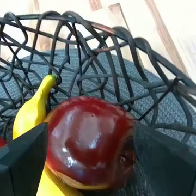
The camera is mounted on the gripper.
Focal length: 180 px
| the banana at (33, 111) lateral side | Left |
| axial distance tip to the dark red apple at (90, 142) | 5 millimetres |
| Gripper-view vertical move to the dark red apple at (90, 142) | Down |
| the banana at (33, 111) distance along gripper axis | 39 millimetres |
